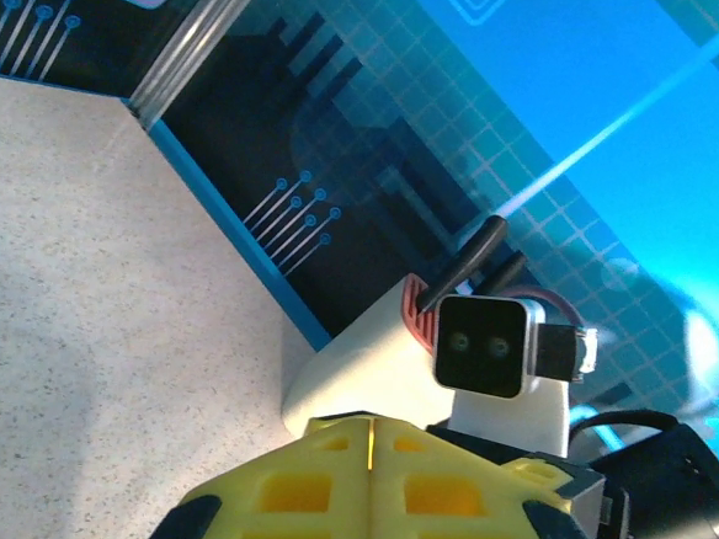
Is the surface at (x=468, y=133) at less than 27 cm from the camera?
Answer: No.
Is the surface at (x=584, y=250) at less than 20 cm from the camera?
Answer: No.
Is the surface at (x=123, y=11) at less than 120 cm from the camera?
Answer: Yes.
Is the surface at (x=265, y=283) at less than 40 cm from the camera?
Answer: No.
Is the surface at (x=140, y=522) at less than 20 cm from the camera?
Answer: No.
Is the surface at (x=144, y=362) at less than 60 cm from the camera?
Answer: Yes.
